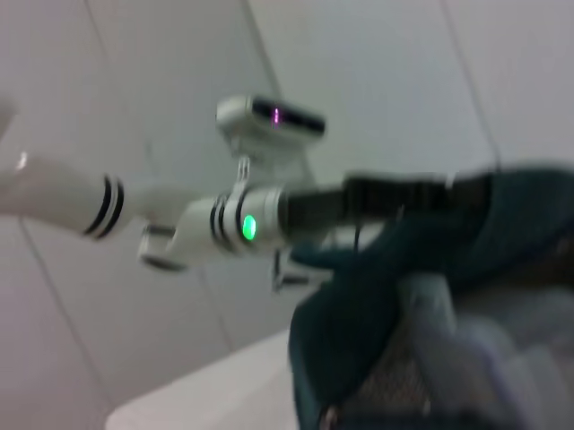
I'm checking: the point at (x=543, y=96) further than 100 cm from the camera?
No

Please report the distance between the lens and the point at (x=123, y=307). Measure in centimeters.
147.2 cm

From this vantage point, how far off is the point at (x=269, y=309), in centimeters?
154.4 cm

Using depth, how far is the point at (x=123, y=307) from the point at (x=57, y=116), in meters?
0.524 m

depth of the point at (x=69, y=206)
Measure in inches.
17.8 in

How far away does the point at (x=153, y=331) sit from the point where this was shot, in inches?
58.9 in

